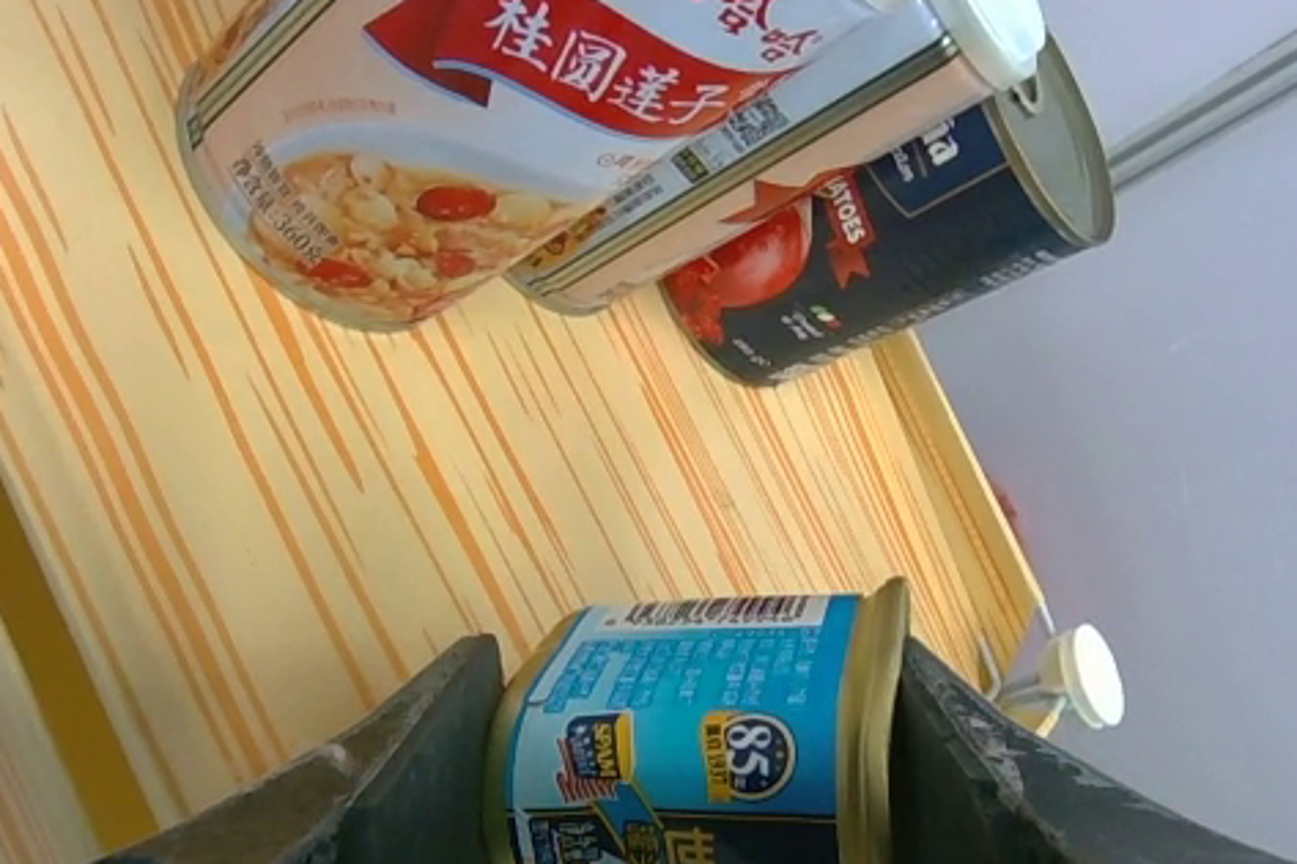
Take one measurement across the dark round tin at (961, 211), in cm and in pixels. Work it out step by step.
Physical span ~ 12.2 cm
Edges: (717, 361), (1096, 129)
Span in pixels = sqrt((1096 - 717)**2 + (361 - 129)**2) = 444 px
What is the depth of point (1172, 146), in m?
0.877
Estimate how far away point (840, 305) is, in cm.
28.8
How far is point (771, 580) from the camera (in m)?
0.292
